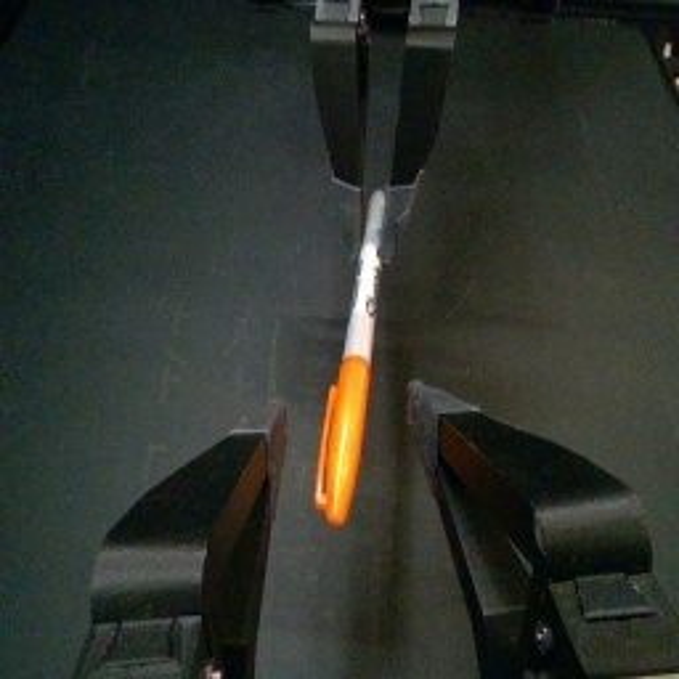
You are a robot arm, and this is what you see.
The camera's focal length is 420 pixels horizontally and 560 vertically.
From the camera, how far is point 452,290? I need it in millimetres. approx. 322 millimeters
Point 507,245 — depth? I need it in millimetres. approx. 340 millimeters
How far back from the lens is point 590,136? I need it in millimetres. approx. 395 millimeters
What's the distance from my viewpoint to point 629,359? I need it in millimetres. approx. 302 millimeters
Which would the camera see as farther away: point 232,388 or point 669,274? point 669,274
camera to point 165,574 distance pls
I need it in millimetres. approx. 61 millimeters
